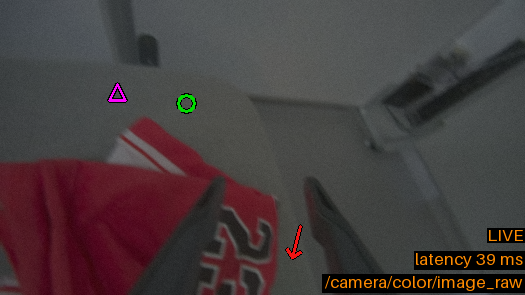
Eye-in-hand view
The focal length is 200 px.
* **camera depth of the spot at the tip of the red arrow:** 226 millimetres
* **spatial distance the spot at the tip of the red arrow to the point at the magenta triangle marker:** 295 millimetres
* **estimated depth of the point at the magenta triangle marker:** 252 millimetres
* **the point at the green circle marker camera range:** 285 millimetres
